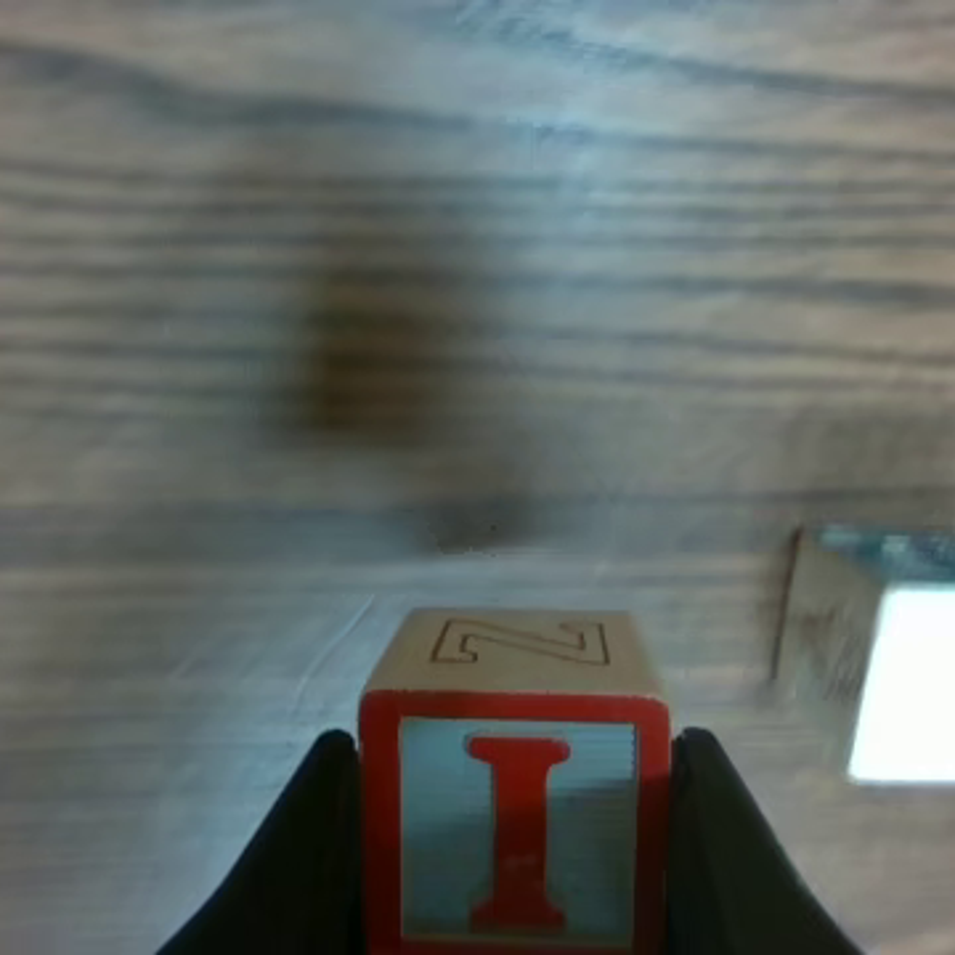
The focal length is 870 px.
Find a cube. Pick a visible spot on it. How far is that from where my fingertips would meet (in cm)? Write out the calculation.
Where the fingertips would meet: pixel (493, 785), depth: about 9.5 cm
Cube: pixel (513, 717), depth: about 8.0 cm
Forward = object depth - fingertip depth = 8.0 - 9.5 = -1.5 cm
Right of the fingertips: about 0.2 cm
Down from the fingertips: about -1.2 cm
Total distance = sqrt(forward^2 + right^2 + down^2) = sqrt((-1.5)^2 + 0.2^2 + (-1.2)^2) = 1.9 cm
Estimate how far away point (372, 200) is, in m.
0.13
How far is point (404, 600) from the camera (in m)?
0.14
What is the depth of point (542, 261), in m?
0.13
